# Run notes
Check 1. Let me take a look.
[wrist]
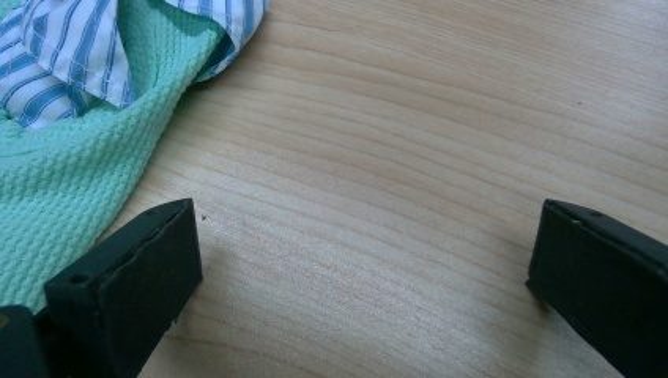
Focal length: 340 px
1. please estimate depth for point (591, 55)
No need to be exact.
131 mm.
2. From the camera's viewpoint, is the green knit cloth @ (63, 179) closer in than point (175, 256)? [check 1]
No.
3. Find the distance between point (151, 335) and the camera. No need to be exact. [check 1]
66 mm.
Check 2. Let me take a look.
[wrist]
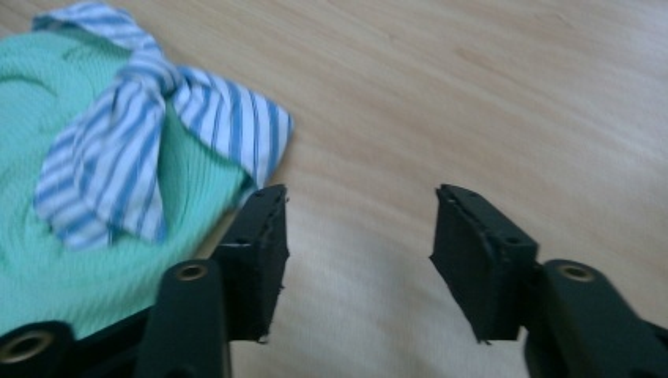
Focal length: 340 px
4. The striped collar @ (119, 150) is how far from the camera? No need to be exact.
121 mm.
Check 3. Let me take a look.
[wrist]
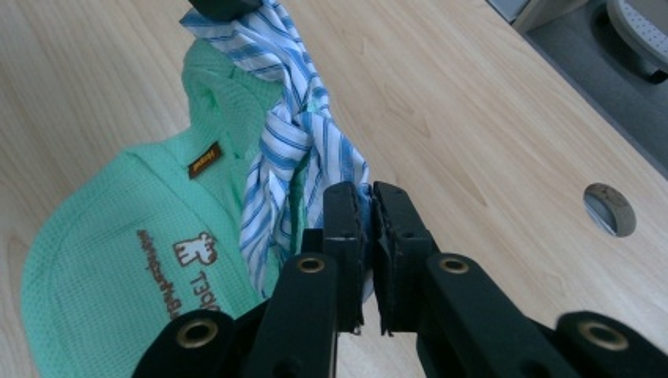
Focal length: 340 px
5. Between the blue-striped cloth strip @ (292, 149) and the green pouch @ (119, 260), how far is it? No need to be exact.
157 mm.
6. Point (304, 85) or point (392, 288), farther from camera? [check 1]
Point (304, 85).
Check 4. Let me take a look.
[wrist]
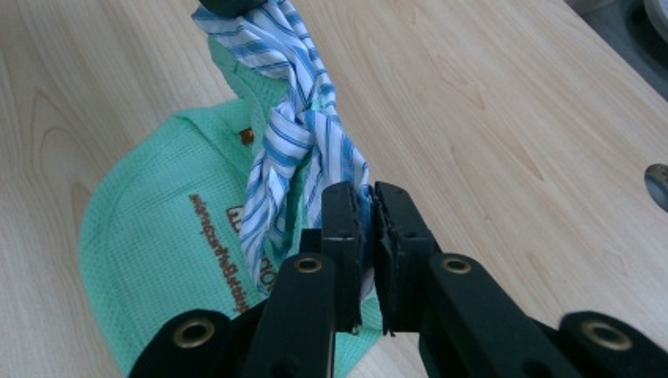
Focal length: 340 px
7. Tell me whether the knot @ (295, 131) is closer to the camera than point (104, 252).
Yes.
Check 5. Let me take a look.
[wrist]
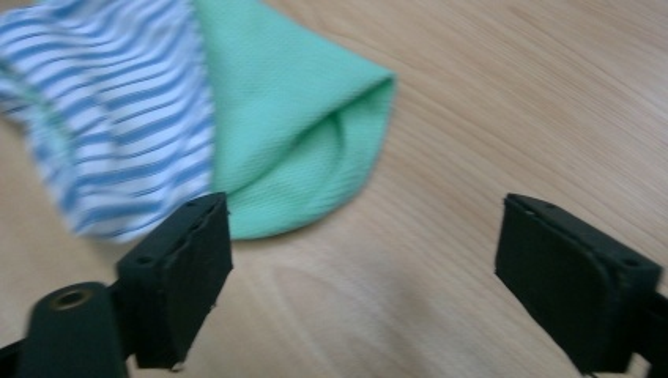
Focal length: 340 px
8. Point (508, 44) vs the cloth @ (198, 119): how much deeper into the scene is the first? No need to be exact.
56 mm.
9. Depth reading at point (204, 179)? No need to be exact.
136 mm.
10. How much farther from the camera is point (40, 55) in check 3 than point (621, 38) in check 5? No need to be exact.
33 mm.
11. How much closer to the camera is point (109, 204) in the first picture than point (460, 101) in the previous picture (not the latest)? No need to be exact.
173 mm.
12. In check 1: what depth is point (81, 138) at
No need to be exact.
99 mm.
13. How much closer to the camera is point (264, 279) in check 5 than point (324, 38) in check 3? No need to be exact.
177 mm.
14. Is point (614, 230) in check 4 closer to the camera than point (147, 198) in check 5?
No.
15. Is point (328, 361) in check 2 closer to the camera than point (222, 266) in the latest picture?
No.
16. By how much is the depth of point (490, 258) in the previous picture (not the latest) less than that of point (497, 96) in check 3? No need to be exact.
97 mm.
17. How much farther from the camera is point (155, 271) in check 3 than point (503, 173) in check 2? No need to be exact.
48 mm.
